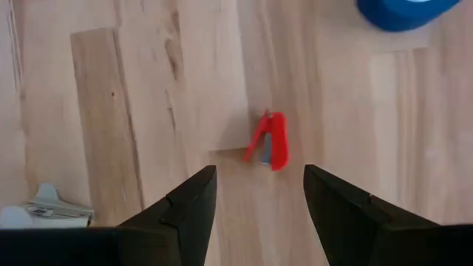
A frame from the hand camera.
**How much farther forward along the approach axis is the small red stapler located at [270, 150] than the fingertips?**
5.6 cm

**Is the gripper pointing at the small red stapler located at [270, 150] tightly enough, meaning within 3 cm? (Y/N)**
Y

